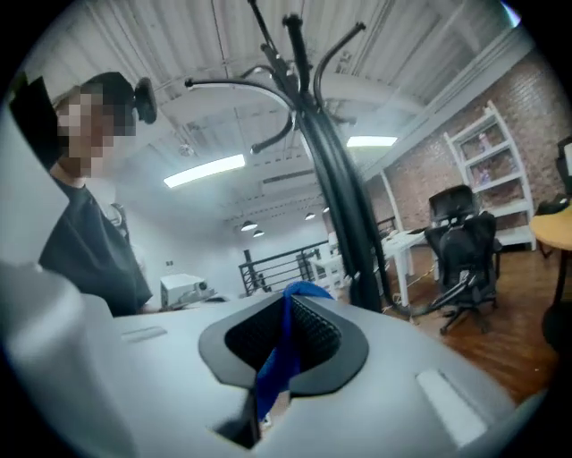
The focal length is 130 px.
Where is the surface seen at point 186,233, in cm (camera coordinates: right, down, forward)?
(-268.7, 18.6, 304.2)

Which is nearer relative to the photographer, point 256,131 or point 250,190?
point 256,131

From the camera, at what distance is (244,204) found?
4802 millimetres

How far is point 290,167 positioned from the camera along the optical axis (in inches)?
116.88

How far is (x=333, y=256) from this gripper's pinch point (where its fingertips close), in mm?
2045

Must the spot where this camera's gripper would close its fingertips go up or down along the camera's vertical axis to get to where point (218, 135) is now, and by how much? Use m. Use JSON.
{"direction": "up", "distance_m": 1.467}

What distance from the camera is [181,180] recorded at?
1538mm

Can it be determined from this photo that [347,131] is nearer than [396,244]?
No

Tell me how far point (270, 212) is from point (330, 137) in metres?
5.51

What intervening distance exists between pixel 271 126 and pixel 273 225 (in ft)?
13.25

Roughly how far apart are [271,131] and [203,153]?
1233 millimetres

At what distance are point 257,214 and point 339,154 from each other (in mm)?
5586

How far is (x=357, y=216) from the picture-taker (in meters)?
0.16

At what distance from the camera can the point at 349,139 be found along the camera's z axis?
1.80 meters

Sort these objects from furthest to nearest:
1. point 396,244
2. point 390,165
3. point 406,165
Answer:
point 390,165
point 406,165
point 396,244

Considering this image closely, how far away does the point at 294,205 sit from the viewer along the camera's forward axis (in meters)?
5.66

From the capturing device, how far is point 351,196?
0.539ft

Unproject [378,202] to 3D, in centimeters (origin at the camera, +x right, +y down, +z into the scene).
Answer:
(291.8, -79.0, 389.2)

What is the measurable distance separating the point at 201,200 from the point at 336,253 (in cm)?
388.9

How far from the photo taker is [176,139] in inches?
56.56

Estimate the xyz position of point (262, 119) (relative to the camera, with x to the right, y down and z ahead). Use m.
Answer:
(-0.397, -1.611, 1.691)

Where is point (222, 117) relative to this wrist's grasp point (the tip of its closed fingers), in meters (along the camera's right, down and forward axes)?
(-0.904, -1.545, 1.326)

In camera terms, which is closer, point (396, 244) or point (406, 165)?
point (396, 244)

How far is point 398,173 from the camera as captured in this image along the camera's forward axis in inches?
113.88

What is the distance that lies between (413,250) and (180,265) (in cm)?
565.3

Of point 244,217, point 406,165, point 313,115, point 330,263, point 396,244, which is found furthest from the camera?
point 244,217

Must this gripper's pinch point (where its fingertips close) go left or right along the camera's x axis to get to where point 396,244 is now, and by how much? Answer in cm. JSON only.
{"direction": "right", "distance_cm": 129.8}
